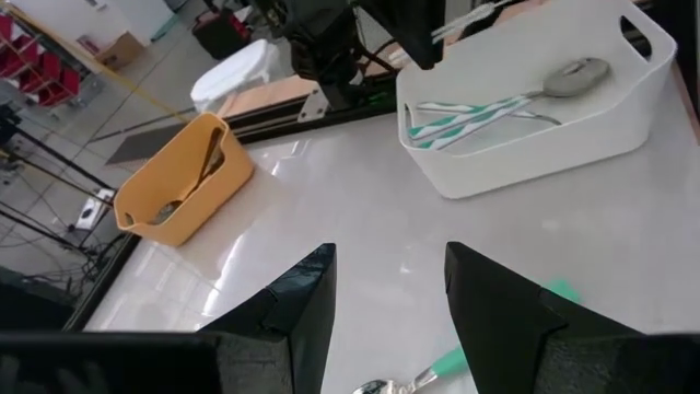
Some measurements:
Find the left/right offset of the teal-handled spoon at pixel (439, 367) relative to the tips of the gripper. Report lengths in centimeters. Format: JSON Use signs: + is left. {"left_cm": -5.3}
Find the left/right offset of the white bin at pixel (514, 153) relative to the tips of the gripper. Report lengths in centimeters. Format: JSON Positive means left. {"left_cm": -12.1}
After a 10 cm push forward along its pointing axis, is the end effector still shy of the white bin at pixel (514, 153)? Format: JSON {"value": true}
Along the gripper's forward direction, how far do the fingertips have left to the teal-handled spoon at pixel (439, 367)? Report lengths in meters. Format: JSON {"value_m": 0.105}
